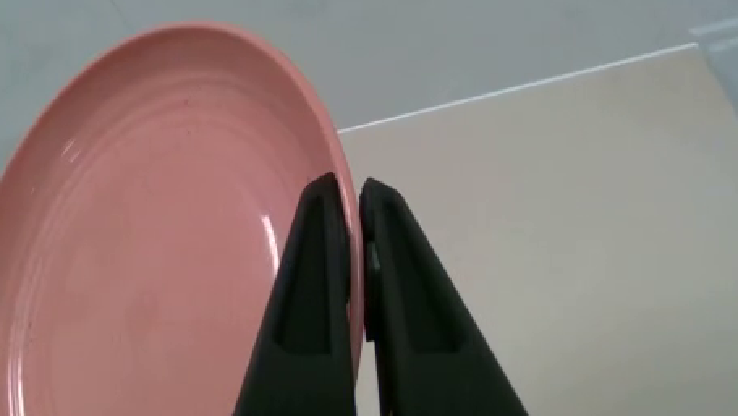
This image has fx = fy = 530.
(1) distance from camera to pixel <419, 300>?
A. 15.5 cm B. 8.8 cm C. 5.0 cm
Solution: B.
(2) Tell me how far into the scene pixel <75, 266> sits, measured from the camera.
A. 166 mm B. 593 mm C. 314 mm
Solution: A.
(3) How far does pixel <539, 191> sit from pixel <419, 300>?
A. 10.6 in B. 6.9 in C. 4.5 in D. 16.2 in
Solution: D.
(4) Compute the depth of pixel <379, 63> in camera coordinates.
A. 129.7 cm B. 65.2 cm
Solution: B.
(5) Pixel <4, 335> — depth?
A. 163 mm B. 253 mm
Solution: A.
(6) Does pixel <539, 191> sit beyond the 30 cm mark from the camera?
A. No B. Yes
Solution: B.
